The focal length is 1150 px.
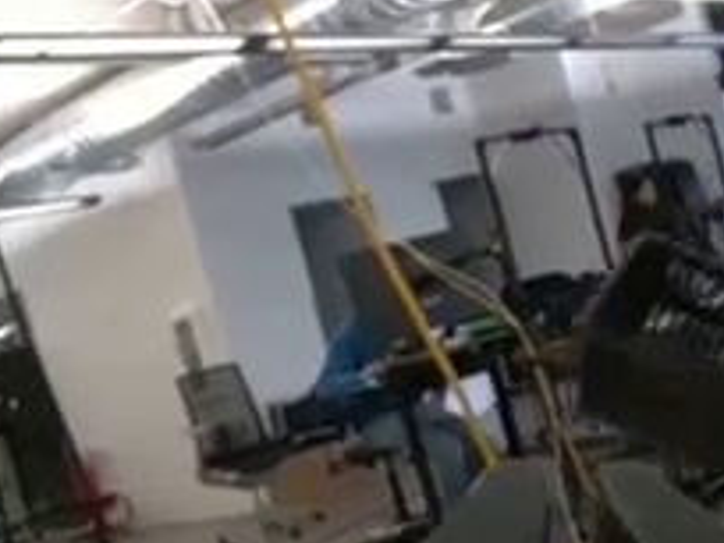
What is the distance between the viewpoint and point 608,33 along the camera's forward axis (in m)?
5.506

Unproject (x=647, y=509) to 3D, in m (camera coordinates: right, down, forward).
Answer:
(0.023, 0.019, 0.090)

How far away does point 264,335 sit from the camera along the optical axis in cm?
563.6

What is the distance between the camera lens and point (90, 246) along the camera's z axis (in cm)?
566.0

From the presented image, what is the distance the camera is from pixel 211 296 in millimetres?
5620

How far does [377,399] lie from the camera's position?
5.216 m

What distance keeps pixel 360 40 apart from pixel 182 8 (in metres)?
0.856

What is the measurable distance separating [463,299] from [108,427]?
185.5 centimetres

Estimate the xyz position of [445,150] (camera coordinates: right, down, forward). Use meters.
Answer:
(0.421, -0.581, 5.607)

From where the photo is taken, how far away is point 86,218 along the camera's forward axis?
18.604 ft

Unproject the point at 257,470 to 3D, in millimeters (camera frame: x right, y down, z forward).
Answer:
(-474, 934, 5411)

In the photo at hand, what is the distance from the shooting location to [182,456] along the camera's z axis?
18.238 feet

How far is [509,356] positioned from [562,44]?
64.80 inches

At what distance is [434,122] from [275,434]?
1688mm

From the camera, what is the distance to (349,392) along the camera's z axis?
17.202 feet

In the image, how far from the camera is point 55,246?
565.5 cm
